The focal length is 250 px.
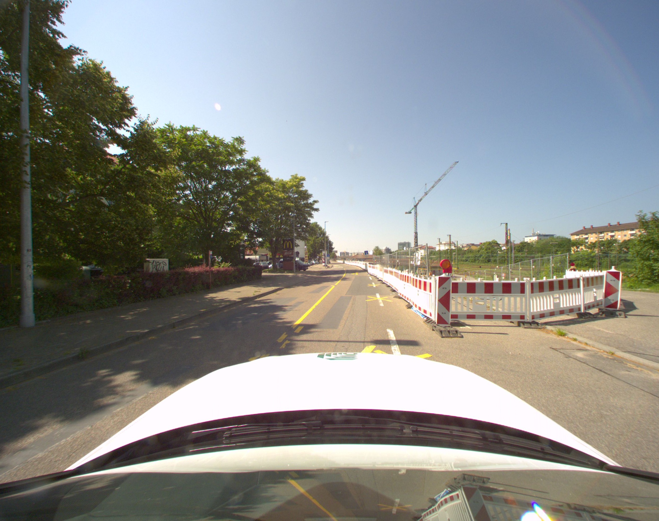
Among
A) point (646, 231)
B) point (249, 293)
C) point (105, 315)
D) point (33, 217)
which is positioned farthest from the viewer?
point (646, 231)

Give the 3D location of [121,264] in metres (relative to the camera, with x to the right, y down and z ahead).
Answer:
(-7.92, 0.22, 9.17)

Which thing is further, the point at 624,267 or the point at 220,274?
the point at 624,267

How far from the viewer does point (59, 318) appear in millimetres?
6338

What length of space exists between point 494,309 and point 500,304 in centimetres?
104

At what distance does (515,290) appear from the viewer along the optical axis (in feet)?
18.7

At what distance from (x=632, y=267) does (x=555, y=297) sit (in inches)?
460

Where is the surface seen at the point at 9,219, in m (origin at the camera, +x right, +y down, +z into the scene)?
(-7.39, -0.89, 5.62)

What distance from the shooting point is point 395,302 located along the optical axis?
894 centimetres

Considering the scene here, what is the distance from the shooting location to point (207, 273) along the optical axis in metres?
12.8

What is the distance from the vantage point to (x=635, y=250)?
15657 mm

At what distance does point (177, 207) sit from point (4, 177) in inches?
511

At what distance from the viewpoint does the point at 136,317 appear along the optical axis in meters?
6.73

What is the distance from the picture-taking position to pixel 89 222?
7853mm

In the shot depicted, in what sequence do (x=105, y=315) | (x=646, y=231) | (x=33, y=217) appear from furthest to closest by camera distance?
1. (x=646, y=231)
2. (x=105, y=315)
3. (x=33, y=217)

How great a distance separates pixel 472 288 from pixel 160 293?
1086 cm

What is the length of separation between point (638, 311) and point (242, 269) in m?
17.9

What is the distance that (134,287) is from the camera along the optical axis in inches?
339

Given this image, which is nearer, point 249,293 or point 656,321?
point 656,321

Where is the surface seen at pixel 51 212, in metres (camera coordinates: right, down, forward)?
(-7.79, -1.26, 6.81)

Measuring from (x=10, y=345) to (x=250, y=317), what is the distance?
167 inches

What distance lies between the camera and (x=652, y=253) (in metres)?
14.5

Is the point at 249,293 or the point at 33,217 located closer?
the point at 33,217
